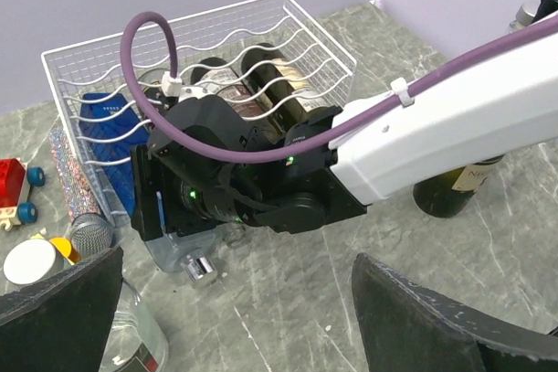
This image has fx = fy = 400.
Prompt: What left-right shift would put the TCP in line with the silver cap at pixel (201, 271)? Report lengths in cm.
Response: 6 cm to the left.

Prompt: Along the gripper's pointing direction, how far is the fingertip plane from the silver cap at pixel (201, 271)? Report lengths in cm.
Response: 16 cm.

